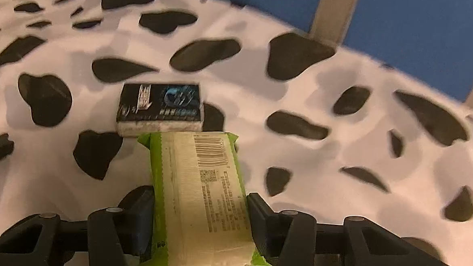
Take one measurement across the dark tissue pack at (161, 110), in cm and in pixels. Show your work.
Real span ≈ 7.0 cm
Opposite edges: (118, 110), (201, 110)
Apparent span = 201 - 118 = 83 px
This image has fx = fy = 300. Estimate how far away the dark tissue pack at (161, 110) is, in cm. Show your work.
Depth = focal length · real span / apparent span = 300 · 7.0 / 83 = 25.3 cm
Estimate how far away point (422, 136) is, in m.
0.248
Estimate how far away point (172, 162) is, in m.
0.145
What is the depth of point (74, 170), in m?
0.225
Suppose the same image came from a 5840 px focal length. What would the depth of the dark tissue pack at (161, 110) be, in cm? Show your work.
Depth = focal length · real span / apparent span = 5840 · 7.0 / 83 = 492.5 cm
